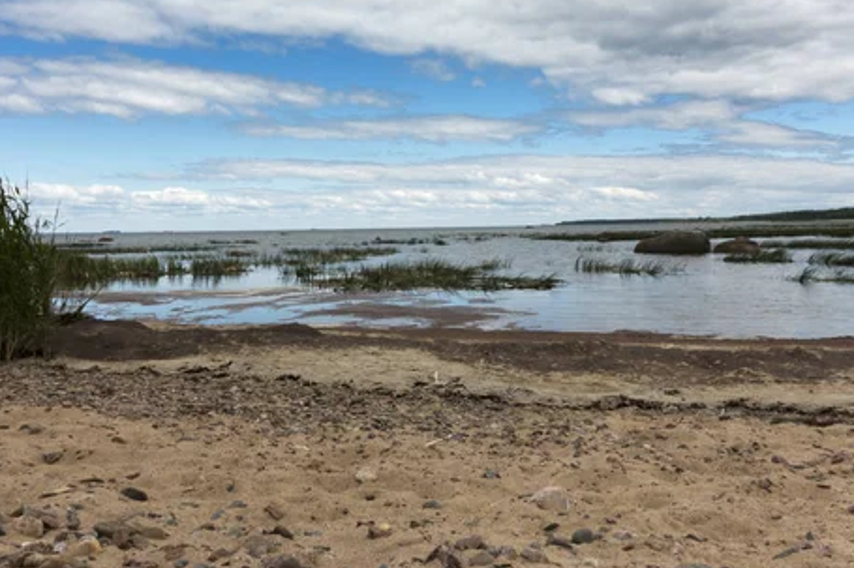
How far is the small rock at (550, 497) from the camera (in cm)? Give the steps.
Opposite edges: (531, 495), (571, 505)
Actual span ≈ 25.1 cm
Span in pixels = sqrt((571 - 531)^2 + (505 - 495)^2) = 41 px
Focal length ≈ 730 px
Depth = focal length * actual span / span in pixels = 730 * 25.1 / 41 = 446.9 cm
